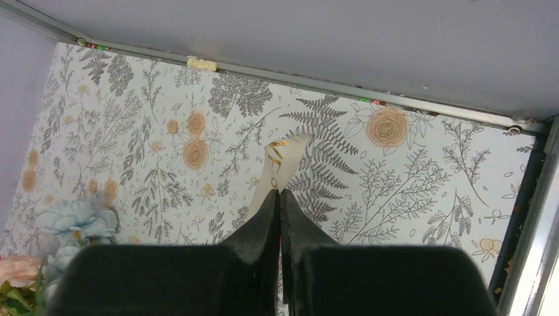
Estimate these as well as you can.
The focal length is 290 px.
The blue bloom at column 78, row 220: how wide?
Answer: 0.052 metres
Where along the depth axis is the blue bloom at column 78, row 220, counting from the camera?
Answer: 0.363 metres
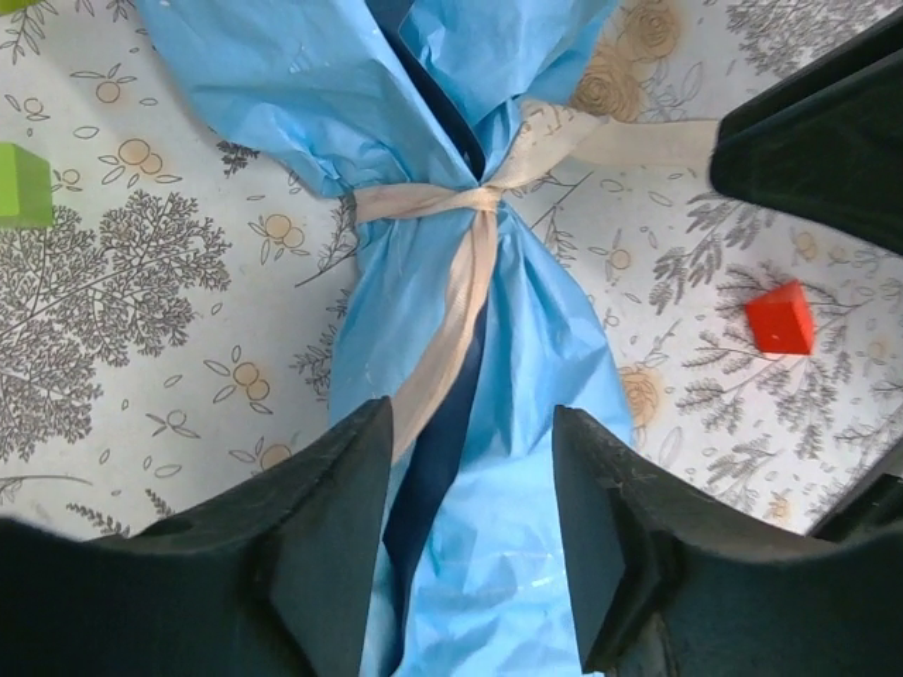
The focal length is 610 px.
The red block at column 779, row 310: how wide?
Answer: 0.027 metres
Where along the depth axis is the cream ribbon at column 563, row 133, counting from the camera?
Answer: 0.197 metres
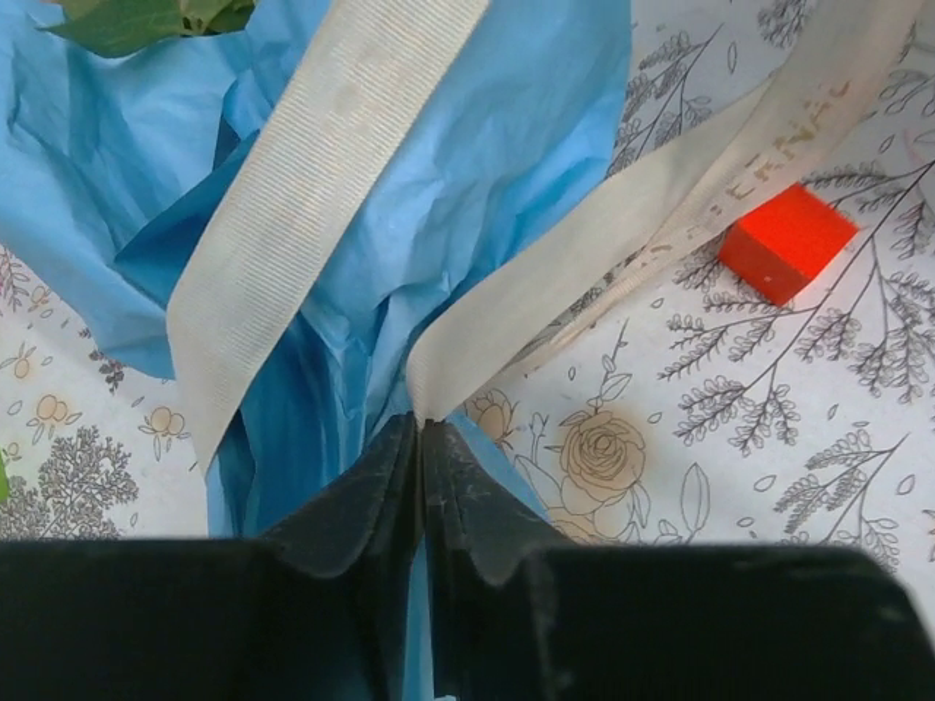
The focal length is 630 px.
Where along the depth axis is the red block at column 788, row 237, counting from the camera?
Answer: 0.171 metres
